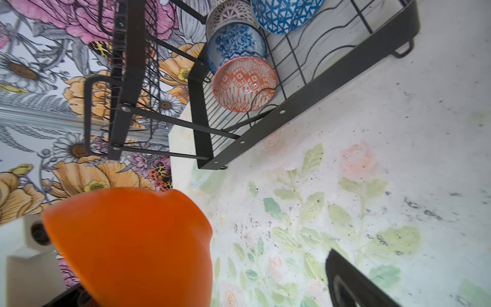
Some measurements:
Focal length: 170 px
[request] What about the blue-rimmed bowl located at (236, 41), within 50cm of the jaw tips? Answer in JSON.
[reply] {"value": true}
